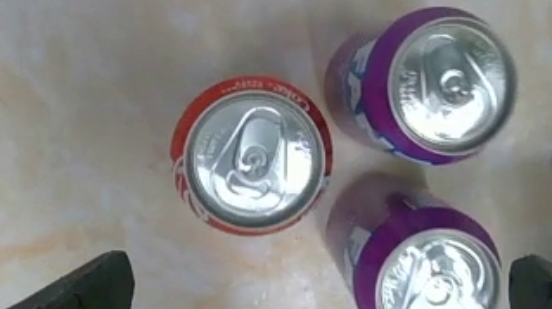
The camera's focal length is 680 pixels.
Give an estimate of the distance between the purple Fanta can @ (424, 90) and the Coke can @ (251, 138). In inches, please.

2.8 in

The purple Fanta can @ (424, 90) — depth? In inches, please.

10.4 in

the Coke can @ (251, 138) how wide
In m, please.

0.061 m

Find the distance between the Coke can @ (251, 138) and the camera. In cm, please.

25.6 cm

